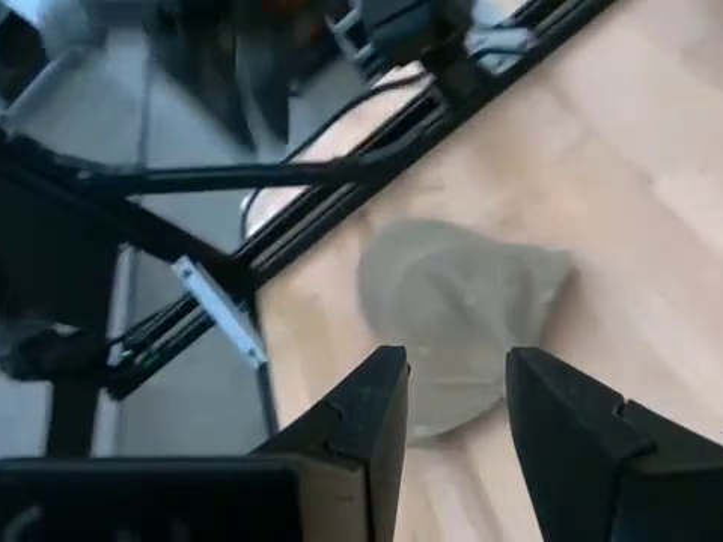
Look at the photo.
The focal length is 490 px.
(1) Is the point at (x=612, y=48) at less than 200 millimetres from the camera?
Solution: No
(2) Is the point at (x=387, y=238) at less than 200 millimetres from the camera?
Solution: No
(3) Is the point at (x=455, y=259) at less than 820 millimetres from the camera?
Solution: Yes
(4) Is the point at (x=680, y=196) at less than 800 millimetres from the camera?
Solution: Yes
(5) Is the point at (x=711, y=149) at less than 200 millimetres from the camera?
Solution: No
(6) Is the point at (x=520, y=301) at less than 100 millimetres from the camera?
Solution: No
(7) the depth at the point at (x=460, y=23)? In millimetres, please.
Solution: Roughly 457 millimetres
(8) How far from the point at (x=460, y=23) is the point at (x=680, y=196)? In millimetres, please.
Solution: Roughly 256 millimetres
